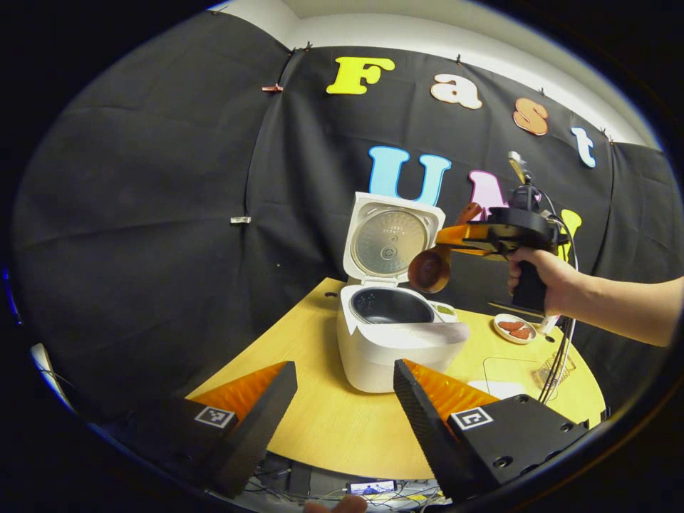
> depth of the spot at pixel [379, 182]
Approx. 84.5 centimeters
> Farther one, the spot at pixel [487, 282] or the spot at pixel [224, 121]?
The spot at pixel [487, 282]
> What is the range offset of the spot at pixel [282, 188] behind the spot at pixel [179, 179]?
Approx. 35.2 centimeters
> In terms of depth, which comes first from the camera: the spot at pixel [433, 141] or the spot at pixel [412, 396]?
The spot at pixel [412, 396]
> Estimate the distance that separates the spot at pixel [412, 396] and the spot at pixel [433, 141].
Approx. 94.5 centimeters
> Between the spot at pixel [224, 121] and the spot at pixel [379, 182], what's the distance?
Approx. 66.7 centimeters
